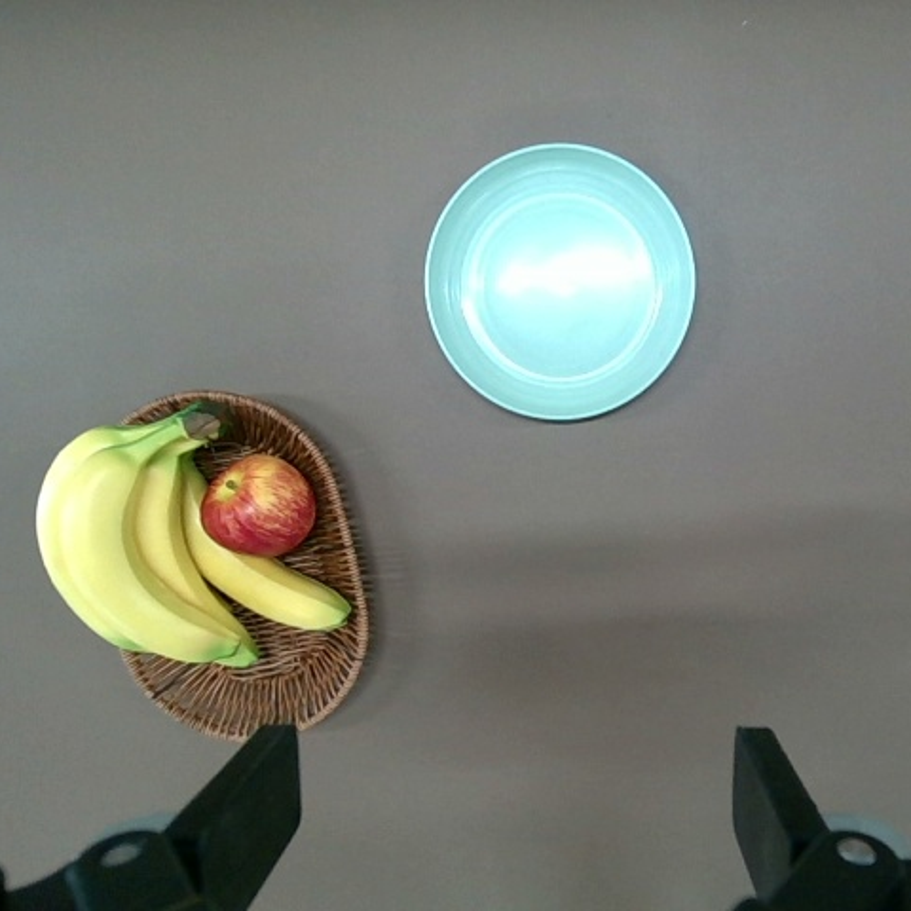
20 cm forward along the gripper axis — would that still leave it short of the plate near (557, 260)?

yes

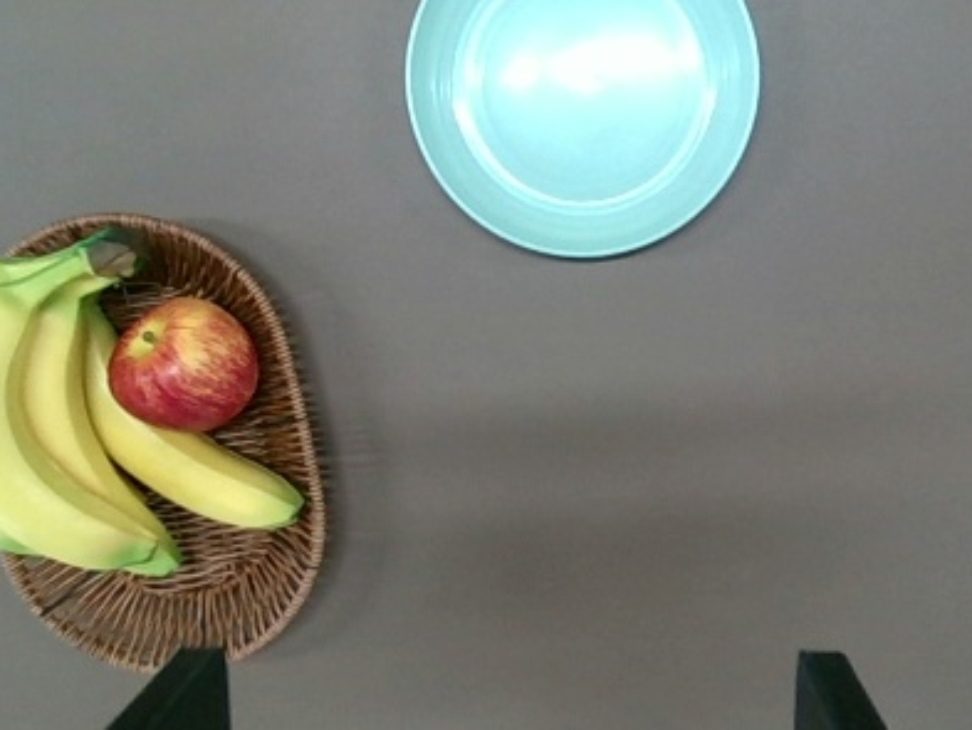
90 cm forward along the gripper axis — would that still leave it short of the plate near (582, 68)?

no

